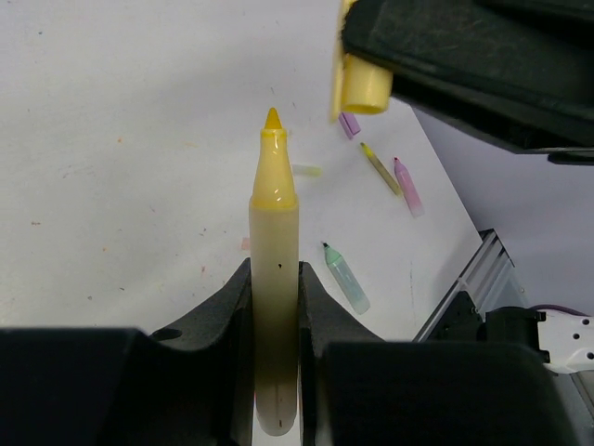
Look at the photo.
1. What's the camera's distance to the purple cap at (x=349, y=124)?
approx. 53.6 cm
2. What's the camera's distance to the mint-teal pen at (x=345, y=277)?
approx. 46.1 cm
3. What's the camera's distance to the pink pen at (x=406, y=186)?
approx. 58.9 cm
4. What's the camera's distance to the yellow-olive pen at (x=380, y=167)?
approx. 56.3 cm
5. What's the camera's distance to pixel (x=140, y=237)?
approx. 34.3 cm
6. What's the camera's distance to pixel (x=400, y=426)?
approx. 3.0 cm
